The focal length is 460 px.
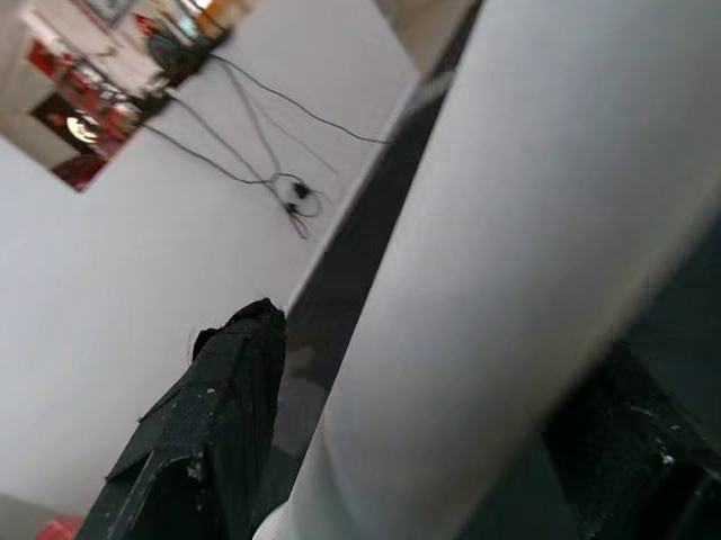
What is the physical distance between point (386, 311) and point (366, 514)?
38 mm

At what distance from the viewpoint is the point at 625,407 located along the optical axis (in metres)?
0.065

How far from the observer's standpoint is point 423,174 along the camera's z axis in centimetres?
7.0

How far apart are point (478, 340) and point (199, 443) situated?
0.041 m

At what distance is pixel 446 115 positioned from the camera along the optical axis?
68 millimetres

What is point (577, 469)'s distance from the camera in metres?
0.071

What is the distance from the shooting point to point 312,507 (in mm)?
89

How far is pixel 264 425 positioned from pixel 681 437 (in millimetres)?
67

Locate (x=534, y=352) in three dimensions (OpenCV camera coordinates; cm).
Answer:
(2.4, 1.3, 6.4)

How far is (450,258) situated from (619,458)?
1.51 inches

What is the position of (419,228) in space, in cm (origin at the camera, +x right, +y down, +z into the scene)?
(0.9, -0.5, 6.9)

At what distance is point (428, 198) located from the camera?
68mm

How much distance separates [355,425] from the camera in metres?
0.078

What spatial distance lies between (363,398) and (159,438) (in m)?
0.032

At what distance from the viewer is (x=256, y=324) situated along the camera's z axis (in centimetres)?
8.6

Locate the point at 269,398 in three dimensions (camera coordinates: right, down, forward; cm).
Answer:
(-1.8, 2.6, 8.8)

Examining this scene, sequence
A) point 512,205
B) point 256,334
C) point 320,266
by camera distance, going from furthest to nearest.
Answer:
point 320,266, point 256,334, point 512,205

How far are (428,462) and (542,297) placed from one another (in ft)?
0.108

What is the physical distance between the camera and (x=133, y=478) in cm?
6.1

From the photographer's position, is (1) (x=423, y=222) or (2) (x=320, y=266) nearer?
(1) (x=423, y=222)

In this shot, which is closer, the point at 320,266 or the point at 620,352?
the point at 620,352

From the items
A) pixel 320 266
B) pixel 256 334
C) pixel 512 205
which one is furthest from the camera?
pixel 320 266
